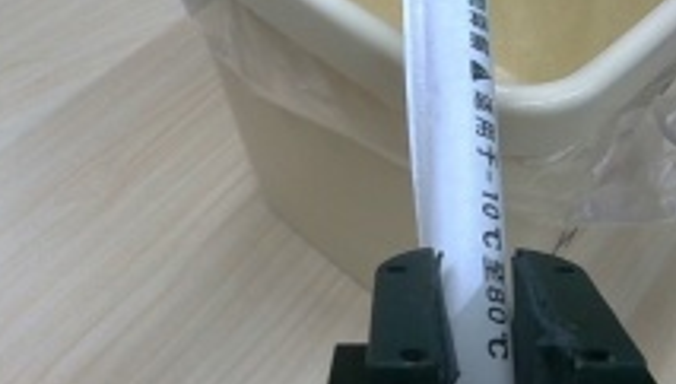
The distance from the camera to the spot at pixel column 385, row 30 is 16.9 cm.
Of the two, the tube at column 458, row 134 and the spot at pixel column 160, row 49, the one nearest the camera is the tube at column 458, row 134.
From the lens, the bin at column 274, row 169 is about 28.5 cm away.
